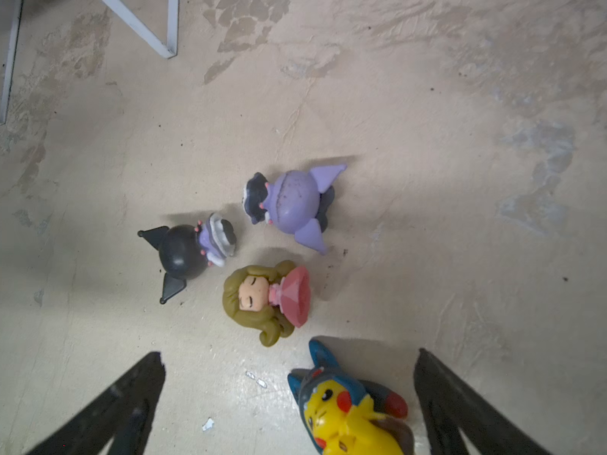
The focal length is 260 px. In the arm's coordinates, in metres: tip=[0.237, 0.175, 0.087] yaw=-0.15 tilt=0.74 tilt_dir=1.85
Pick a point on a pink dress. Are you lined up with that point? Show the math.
Pink dress: pixel (289, 294)
Spot straight below the gripper: (328, 331)
Error right in the image: about -0.013 m
Error up in the image: about 0.023 m
Image right, in the arm's axes = (cos(yaw), sin(yaw)) = (cos(-0.15), sin(-0.15)) = (0.989, -0.149)
Image up, in the arm's axes = (-sin(yaw), cos(yaw)) = (0.149, 0.989)
Move = error right * image right + error up * image up = -0.013 * (0.989, -0.149) + 0.023 * (0.149, 0.989) = (-0.009, 0.025) m
New position = tip + move = (0.237, 0.175) + (-0.009, 0.025) = (0.228, 0.200) m
Length of the move = sqrt((-0.009)^2 + 0.025^2) = 0.027 m
Lined up (within 0.02 m)? 0.027 >= 0.02, so no
